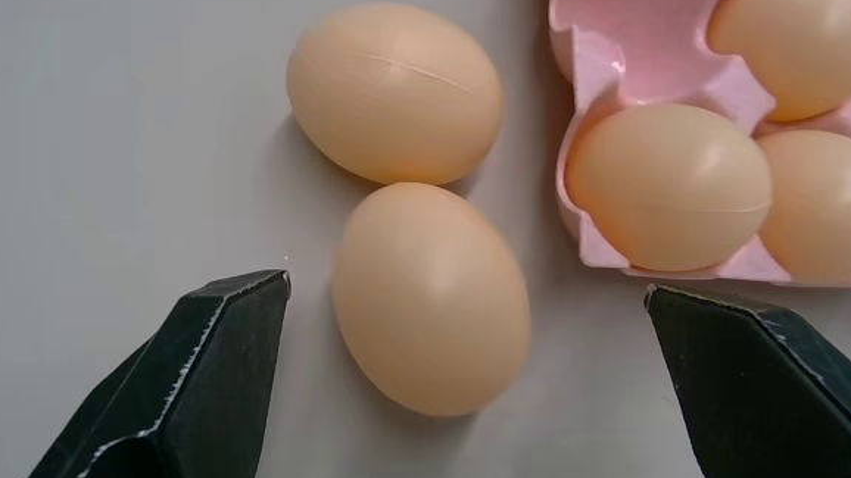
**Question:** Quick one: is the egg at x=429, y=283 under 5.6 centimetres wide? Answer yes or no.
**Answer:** Yes.

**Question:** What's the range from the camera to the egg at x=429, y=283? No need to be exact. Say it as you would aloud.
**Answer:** Ten centimetres.

